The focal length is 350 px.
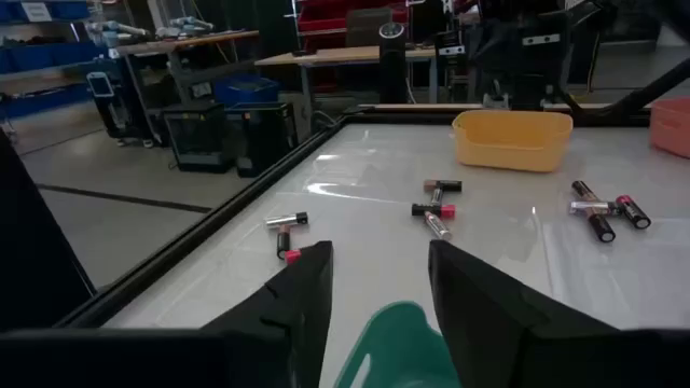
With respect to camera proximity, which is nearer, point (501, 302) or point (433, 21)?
point (501, 302)

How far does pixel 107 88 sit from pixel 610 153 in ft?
13.706

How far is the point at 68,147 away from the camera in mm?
3943

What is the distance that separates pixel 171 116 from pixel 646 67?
5078mm

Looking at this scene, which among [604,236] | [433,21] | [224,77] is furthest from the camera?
[224,77]

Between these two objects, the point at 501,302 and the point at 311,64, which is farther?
the point at 311,64

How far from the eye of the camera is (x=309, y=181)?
527 mm

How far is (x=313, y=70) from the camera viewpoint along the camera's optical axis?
3593 millimetres

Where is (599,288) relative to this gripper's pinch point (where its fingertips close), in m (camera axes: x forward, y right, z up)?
(0.175, 0.198, -0.056)

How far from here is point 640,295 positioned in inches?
10.78

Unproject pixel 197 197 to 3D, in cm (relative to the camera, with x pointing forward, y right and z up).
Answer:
(240.9, -103.4, -0.4)

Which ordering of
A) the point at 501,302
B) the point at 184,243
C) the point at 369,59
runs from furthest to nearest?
1. the point at 369,59
2. the point at 184,243
3. the point at 501,302

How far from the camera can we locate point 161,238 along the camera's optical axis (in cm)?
196.7

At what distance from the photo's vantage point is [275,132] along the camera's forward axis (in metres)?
2.564

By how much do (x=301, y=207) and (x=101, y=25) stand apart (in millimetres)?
4069

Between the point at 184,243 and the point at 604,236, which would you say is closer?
the point at 604,236

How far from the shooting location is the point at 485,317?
7.1cm

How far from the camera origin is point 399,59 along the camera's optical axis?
66.17 inches

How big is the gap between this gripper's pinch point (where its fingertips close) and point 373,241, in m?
0.267

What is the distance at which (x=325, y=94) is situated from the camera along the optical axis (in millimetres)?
3659

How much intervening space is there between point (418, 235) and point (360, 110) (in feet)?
1.633

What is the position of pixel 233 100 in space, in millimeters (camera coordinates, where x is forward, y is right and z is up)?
(3371, -1103, 934)

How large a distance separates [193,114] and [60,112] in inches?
120.38

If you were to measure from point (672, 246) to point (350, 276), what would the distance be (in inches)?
11.84

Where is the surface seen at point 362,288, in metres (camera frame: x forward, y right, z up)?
(0.312, 0.014, -0.081)

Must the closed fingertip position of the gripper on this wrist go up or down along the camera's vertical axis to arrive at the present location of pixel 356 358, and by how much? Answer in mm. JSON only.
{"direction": "down", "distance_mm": 66}

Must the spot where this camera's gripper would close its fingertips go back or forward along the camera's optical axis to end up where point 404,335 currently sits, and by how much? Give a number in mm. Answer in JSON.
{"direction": "forward", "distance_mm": 112}
